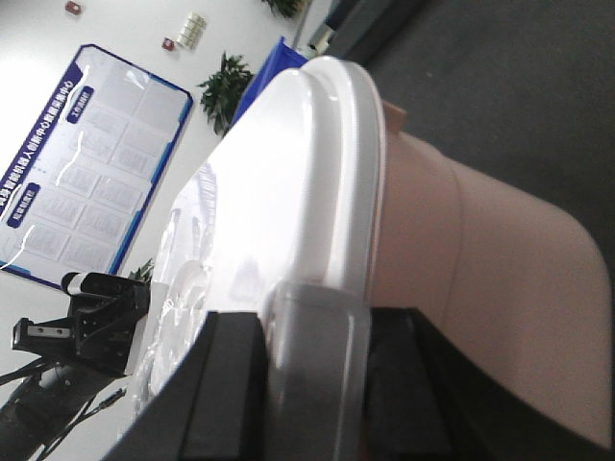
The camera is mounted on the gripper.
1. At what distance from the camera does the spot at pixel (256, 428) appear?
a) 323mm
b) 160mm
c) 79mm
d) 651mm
c
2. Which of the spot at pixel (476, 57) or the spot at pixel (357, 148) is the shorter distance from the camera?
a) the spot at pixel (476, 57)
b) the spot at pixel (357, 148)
b
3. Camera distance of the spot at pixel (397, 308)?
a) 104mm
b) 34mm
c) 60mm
a
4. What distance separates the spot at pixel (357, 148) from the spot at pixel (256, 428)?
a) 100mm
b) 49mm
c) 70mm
c
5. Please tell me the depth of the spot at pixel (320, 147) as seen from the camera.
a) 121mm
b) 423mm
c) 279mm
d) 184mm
a
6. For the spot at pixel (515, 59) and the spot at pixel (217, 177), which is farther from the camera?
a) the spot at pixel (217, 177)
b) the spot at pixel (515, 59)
b
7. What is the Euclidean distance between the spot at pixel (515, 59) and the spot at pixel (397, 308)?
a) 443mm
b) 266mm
a
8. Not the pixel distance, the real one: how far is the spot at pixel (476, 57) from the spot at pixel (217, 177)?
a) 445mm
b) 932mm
a
